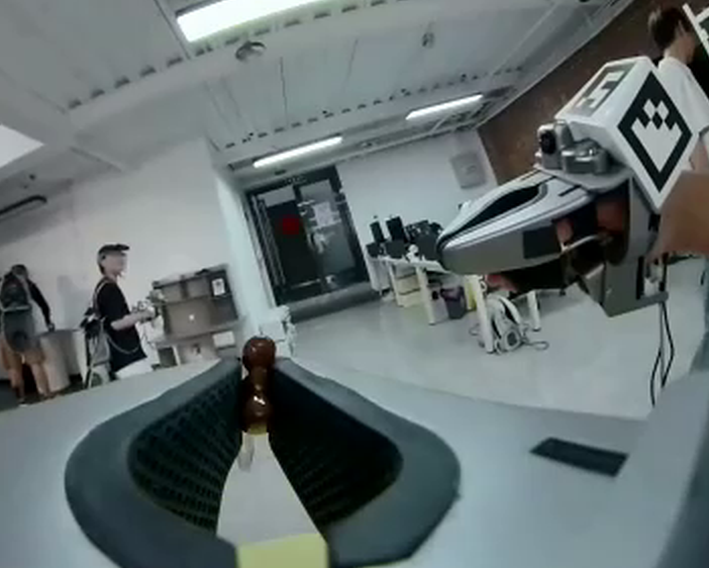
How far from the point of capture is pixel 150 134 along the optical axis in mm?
2357

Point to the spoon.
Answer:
(257, 358)

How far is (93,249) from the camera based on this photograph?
8.238ft

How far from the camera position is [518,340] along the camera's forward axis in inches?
99.48

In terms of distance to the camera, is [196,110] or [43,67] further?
[196,110]

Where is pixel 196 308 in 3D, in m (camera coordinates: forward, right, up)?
(2.807, -1.533, -0.299)

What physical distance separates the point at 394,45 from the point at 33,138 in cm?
342.9

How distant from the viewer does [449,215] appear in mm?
4836

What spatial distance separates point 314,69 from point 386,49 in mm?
769

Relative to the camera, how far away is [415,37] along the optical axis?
2.443 meters

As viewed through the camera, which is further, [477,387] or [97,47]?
[477,387]

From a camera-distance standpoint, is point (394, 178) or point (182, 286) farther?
point (394, 178)

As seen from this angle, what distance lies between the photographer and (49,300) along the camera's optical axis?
7.915ft

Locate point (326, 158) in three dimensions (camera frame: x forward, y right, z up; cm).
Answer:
(411.6, -33.7, 176.0)

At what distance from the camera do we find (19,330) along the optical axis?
1.903m

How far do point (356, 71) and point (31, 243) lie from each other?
4308 mm

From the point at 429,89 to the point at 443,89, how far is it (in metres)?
0.234

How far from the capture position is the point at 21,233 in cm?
218.9
